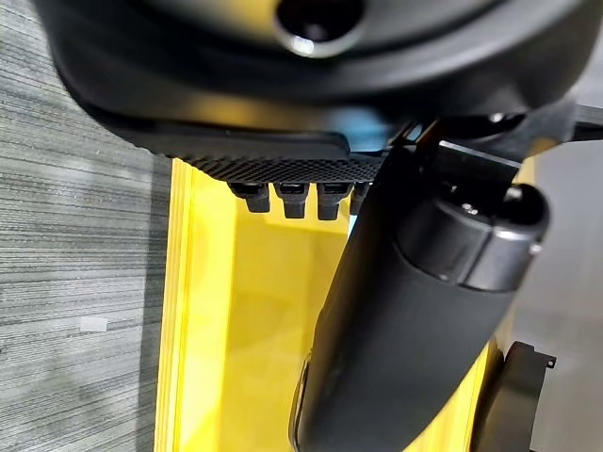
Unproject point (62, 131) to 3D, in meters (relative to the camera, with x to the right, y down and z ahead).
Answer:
(-0.406, -0.171, 0.454)

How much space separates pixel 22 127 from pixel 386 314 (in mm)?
605

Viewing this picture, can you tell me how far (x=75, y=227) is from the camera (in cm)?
48.5

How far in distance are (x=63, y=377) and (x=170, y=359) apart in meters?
0.224

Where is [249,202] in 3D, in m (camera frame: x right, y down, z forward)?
(-0.037, -0.019, 0.157)

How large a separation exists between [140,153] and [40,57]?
185 millimetres

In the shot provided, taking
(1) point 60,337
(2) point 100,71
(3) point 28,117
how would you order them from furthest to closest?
(1) point 60,337 → (3) point 28,117 → (2) point 100,71

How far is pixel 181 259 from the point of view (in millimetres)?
435

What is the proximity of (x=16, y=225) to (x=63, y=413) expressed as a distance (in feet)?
1.115

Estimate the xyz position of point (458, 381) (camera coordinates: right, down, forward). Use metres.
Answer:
(0.033, 0.033, 0.066)

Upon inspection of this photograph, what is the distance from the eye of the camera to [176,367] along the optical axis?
0.448 metres

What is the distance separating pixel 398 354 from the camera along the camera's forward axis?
0.211ft

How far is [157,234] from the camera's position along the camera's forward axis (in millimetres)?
587

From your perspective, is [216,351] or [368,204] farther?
[216,351]

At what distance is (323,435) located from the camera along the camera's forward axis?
3.18 inches

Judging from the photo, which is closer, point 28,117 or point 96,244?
point 28,117

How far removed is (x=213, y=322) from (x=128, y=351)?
0.240 metres

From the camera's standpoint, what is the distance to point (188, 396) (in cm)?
46.6

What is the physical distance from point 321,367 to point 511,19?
0.077 m

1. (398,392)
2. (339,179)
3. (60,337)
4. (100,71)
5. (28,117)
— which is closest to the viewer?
(100,71)

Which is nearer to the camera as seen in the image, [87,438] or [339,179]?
[339,179]

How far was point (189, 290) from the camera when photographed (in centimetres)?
44.4

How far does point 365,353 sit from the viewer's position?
66 millimetres
